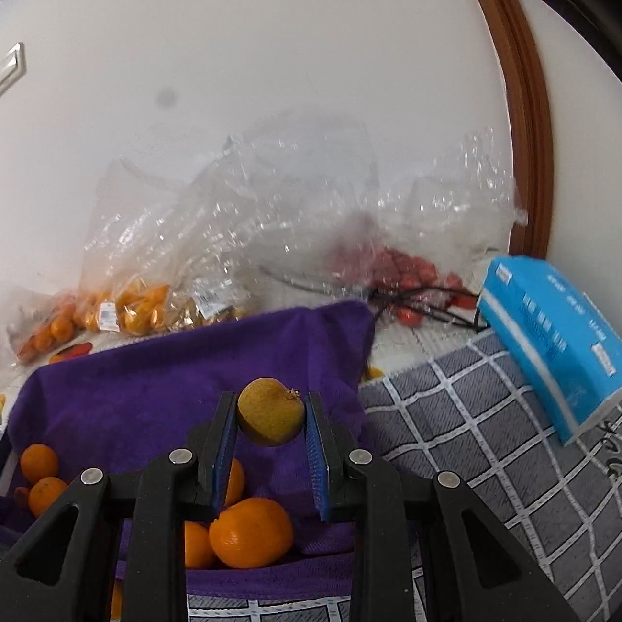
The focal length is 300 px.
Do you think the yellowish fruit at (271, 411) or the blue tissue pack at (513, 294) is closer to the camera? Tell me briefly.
That would be the yellowish fruit.

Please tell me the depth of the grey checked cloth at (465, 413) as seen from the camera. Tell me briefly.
Looks like 167 mm.

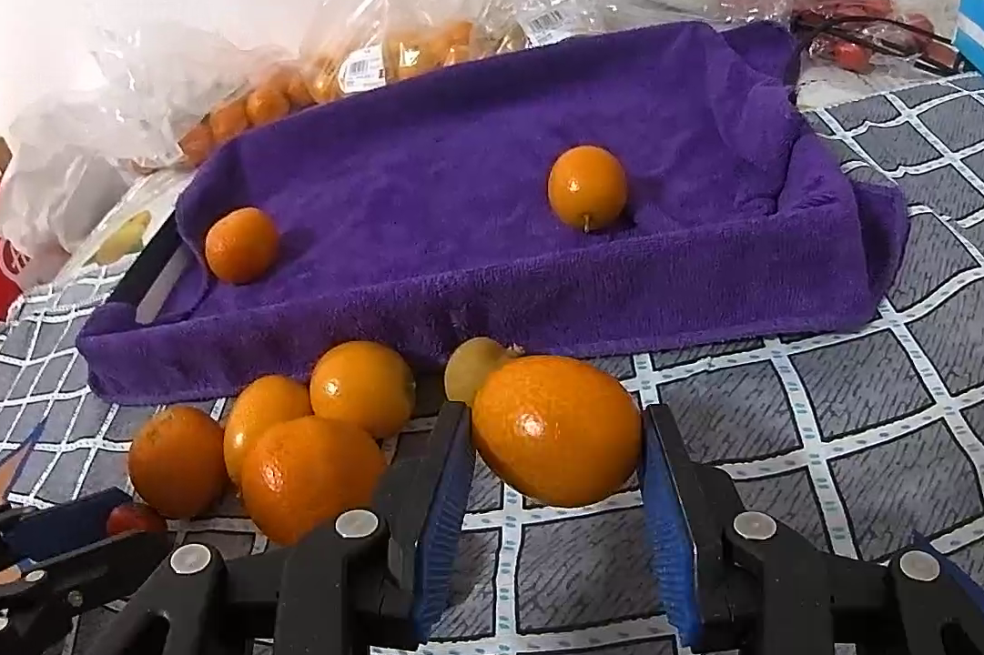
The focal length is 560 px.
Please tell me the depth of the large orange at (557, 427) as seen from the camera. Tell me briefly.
Looks like 100 mm.

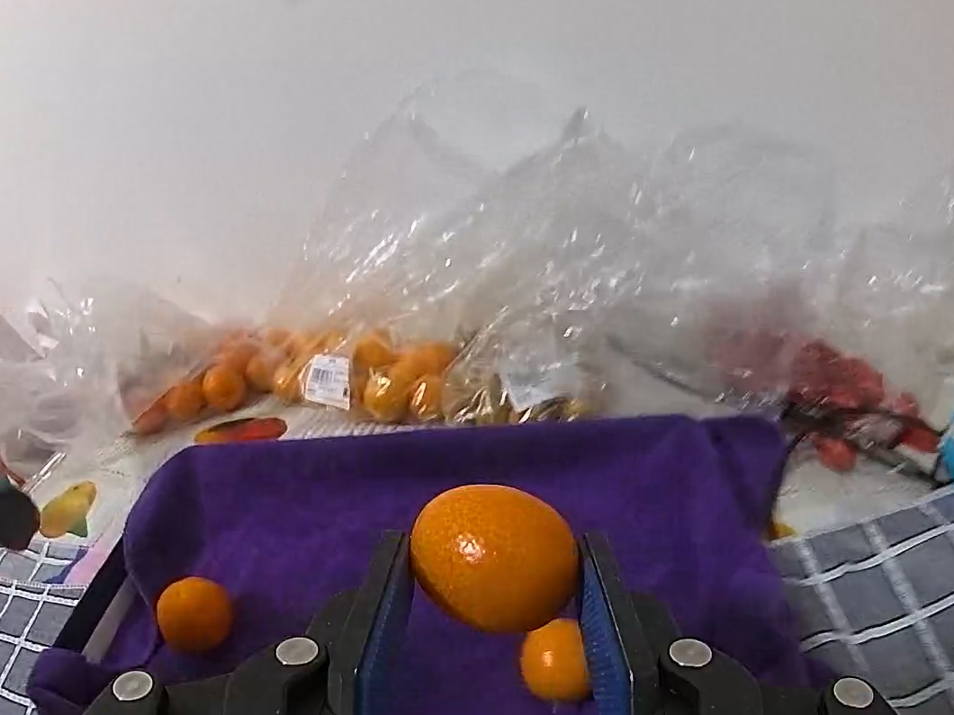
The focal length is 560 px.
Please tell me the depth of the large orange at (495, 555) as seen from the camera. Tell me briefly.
Looks like 101 mm.

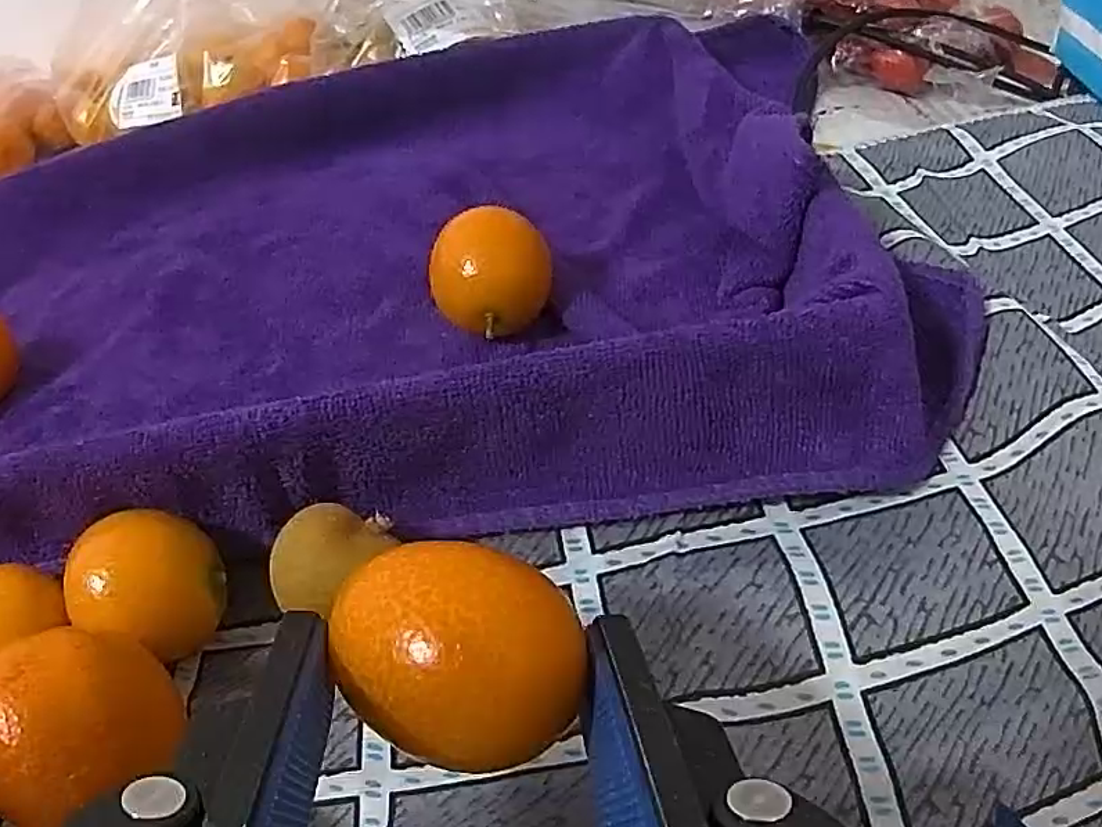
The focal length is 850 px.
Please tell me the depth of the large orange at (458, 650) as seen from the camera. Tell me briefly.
Looks like 101 mm.

